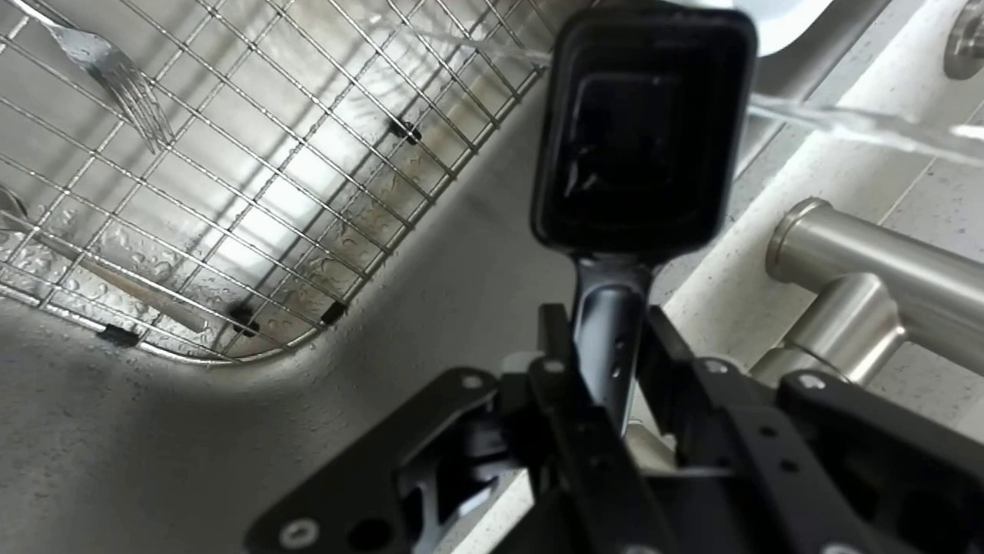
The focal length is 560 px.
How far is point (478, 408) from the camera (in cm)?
11.2
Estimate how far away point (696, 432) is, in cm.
11.8
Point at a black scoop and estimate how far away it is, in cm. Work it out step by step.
Pixel: (643, 139)
Edge pixels: (534, 192), (718, 227)
Apparent size = √((718 - 534)² + (227 - 192)²) = 187 px
True size ≈ 4.6 cm
Distance from the camera = focal length · true size / apparent size = 560 · 4.6 / 187 = 13.8 cm
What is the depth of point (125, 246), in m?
0.366
